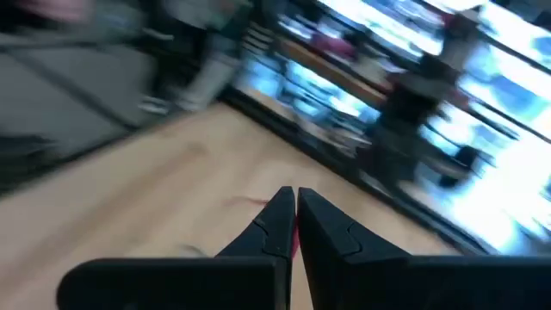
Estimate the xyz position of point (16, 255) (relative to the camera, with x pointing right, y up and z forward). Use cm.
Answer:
(-24.0, -9.4, 26.0)

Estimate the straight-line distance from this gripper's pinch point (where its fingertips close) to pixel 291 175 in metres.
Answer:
0.46

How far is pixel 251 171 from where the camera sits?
20.35 inches

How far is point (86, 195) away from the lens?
0.34 meters

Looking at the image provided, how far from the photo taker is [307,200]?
9.3 centimetres

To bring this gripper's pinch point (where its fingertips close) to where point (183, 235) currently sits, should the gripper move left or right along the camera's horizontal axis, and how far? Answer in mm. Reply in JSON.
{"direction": "left", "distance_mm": 124}

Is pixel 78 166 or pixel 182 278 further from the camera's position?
pixel 78 166

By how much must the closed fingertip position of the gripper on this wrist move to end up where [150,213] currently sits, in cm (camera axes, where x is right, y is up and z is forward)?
(-16.7, -5.7, 24.6)

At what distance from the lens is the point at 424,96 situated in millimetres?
330

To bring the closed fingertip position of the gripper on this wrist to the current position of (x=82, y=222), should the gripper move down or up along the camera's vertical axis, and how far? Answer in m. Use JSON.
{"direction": "down", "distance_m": 0.058}

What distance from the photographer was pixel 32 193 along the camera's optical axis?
0.31 metres

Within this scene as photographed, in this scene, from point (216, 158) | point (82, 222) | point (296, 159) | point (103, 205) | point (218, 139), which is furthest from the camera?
point (296, 159)

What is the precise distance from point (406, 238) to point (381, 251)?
581mm

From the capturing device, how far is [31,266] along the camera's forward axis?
0.848 ft

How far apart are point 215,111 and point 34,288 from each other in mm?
450

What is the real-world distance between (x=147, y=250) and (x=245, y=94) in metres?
0.49

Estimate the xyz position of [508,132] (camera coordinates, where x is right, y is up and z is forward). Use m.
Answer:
(1.651, 0.154, 1.957)

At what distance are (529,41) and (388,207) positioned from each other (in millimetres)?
2080

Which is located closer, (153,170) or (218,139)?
(153,170)

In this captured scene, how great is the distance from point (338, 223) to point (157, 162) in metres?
0.41

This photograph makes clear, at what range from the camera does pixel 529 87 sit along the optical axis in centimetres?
188.4

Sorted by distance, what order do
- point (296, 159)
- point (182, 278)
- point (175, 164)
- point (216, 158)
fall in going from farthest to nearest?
point (296, 159) → point (216, 158) → point (175, 164) → point (182, 278)

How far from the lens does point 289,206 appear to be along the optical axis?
0.286 ft

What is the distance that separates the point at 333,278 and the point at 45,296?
29.7 cm

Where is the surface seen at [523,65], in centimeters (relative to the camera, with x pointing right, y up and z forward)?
(167.8, 59.3, 187.3)

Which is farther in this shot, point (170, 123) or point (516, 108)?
point (516, 108)

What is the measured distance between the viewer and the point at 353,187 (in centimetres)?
63.4
